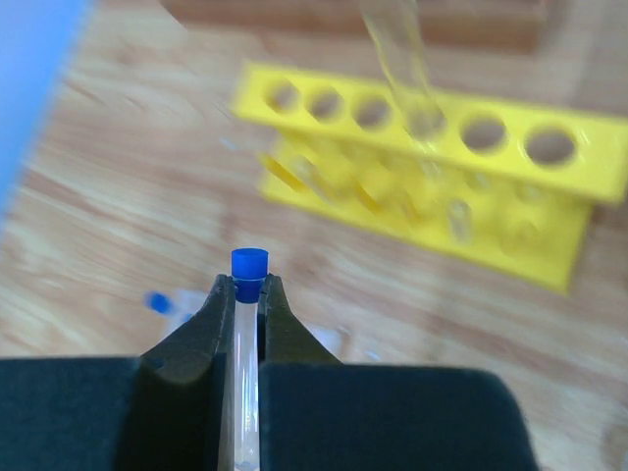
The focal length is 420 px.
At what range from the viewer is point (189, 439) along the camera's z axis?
0.175 feet

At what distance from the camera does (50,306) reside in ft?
1.424

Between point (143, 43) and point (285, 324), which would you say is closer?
point (285, 324)

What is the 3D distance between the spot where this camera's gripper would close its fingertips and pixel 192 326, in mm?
52

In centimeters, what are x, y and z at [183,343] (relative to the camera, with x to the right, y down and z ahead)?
(-2.7, 2.2, 8.5)

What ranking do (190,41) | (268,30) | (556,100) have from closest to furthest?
(556,100) < (268,30) < (190,41)

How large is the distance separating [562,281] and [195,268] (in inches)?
11.17

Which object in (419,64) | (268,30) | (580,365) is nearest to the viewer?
(419,64)

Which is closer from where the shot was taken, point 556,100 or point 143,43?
point 556,100

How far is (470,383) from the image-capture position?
3.5 centimetres

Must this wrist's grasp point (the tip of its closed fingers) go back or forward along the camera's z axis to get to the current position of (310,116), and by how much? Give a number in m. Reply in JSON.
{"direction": "forward", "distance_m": 0.125}

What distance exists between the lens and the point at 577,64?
0.316 metres

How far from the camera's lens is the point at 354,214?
0.331 m

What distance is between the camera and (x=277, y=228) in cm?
36.5

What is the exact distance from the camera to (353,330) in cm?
32.6

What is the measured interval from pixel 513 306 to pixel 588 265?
5.1cm

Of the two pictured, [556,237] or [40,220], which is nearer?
[556,237]

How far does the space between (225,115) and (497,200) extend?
0.839ft

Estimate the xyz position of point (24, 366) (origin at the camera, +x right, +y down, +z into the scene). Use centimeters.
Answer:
(-2.3, 1.1, 3.2)

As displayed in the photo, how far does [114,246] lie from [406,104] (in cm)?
32.4

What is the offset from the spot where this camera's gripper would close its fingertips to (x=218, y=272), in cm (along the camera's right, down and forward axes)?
(-6.5, 1.5, 22.7)

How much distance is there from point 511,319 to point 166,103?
379mm

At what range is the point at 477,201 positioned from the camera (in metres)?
0.305

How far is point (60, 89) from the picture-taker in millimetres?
504

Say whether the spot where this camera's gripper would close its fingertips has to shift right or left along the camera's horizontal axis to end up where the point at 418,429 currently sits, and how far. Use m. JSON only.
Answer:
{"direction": "right", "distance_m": 0.029}

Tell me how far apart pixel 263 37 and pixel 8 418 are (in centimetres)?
43.8

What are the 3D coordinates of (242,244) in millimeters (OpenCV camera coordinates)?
(-64, 8, 373)
